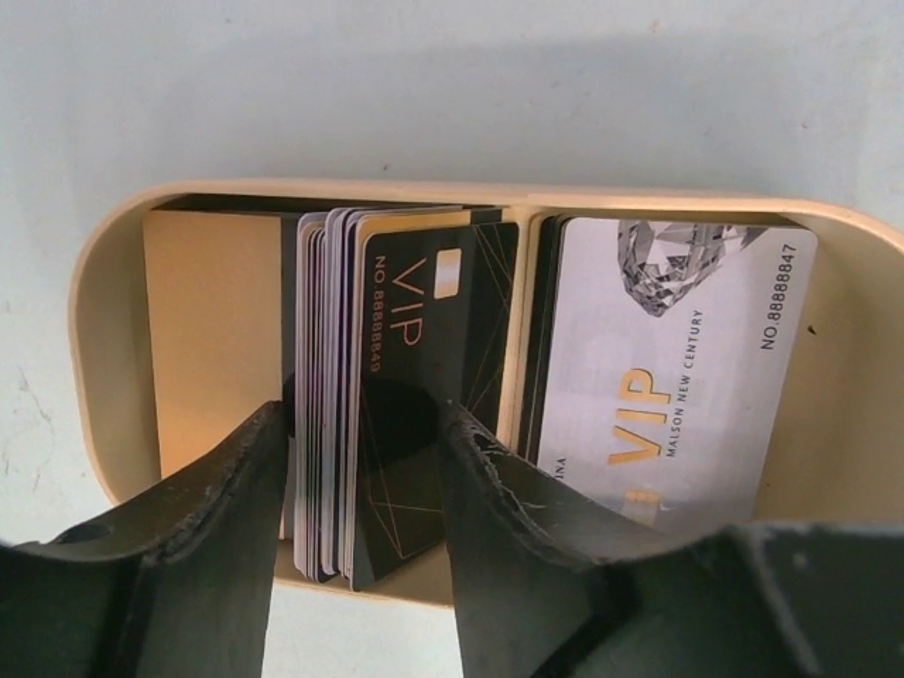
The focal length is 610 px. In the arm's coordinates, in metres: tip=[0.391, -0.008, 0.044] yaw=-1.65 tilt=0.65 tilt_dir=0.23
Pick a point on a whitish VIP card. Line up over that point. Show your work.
Whitish VIP card: pixel (670, 355)
Where the gripper would land: (361, 413)
Error right in the image ≈ 0.072 m
Error up in the image ≈ 0.014 m
Image right, in the arm's axes = (cos(yaw), sin(yaw)) = (cos(-1.65), sin(-1.65)) = (-0.079, -0.997)
Image up, in the arm's axes = (-sin(yaw), cos(yaw)) = (0.997, -0.079)
Move = error right × image right + error up × image up = 0.072 × (-0.079, -0.997) + 0.014 × (0.997, -0.079) = (0.008, -0.073) m
New position = tip + move = (0.391, -0.008) + (0.008, -0.073) = (0.399, -0.081) m
Length of the move = √(0.008² + (-0.073)²) = 0.073 m
Lined up before moving (within 0.02 m)? 0.073 ≥ 0.02, so no
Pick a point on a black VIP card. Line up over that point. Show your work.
Black VIP card: pixel (417, 325)
Where the gripper would land: (361, 413)
Error right in the image ≈ 0.014 m
Error up in the image ≈ 0.024 m
Image right, in the arm's axes = (cos(yaw), sin(yaw)) = (cos(-1.65), sin(-1.65)) = (-0.079, -0.997)
Image up, in the arm's axes = (-sin(yaw), cos(yaw)) = (0.997, -0.079)
Move = error right × image right + error up × image up = 0.014 × (-0.079, -0.997) + 0.024 × (0.997, -0.079) = (0.023, -0.016) m
New position = tip + move = (0.391, -0.008) + (0.023, -0.016) = (0.414, -0.024) m
Length of the move = √(0.023² + (-0.016)²) = 0.028 m
Lined up before moving (within 0.02 m)? 0.028 ≥ 0.02, so no
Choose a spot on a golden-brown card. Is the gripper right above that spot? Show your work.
Golden-brown card: pixel (209, 341)
Where the gripper would land: (361, 413)
Error right in the image ≈ -0.036 m
Error up in the image ≈ 0.017 m
Image right, in the arm's axes = (cos(yaw), sin(yaw)) = (cos(-1.65), sin(-1.65)) = (-0.079, -0.997)
Image up, in the arm's axes = (-sin(yaw), cos(yaw)) = (0.997, -0.079)
Move = error right × image right + error up × image up = -0.036 × (-0.079, -0.997) + 0.017 × (0.997, -0.079) = (0.020, 0.035) m
New position = tip + move = (0.391, -0.008) + (0.020, 0.035) = (0.411, 0.027) m
Length of the move = √(0.020² + 0.035²) = 0.040 m
Lined up (within 0.02 m)? 0.040 ≥ 0.02, so no
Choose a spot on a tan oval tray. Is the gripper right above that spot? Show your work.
Tan oval tray: pixel (98, 312)
Where the gripper would land: (361, 413)
Error right in the image ≈ -0.066 m
Error up in the image ≈ 0.024 m
Image right, in the arm's axes = (cos(yaw), sin(yaw)) = (cos(-1.65), sin(-1.65)) = (-0.079, -0.997)
Image up, in the arm's axes = (-sin(yaw), cos(yaw)) = (0.997, -0.079)
Move = error right × image right + error up × image up = -0.066 × (-0.079, -0.997) + 0.024 × (0.997, -0.079) = (0.029, 0.064) m
New position = tip + move = (0.391, -0.008) + (0.029, 0.064) = (0.420, 0.056) m
Length of the move = √(0.029² + 0.064²) = 0.070 m
Lined up (within 0.02 m)? 0.070 ≥ 0.02, so no
